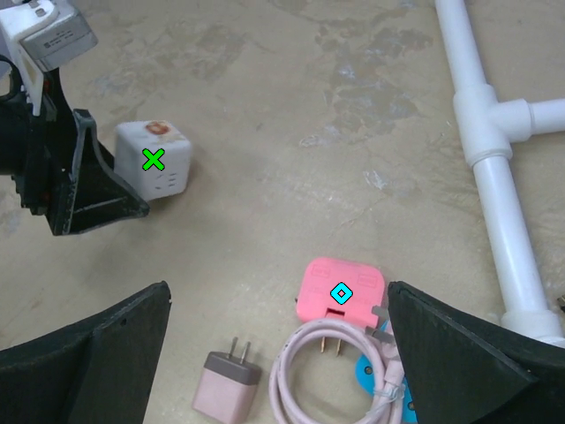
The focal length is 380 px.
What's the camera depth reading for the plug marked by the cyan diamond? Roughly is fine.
It's roughly 0.30 m from the lens.
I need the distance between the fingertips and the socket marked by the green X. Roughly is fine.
Around 0.24 m, I'd say.
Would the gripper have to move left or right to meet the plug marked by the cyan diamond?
Looks like right.
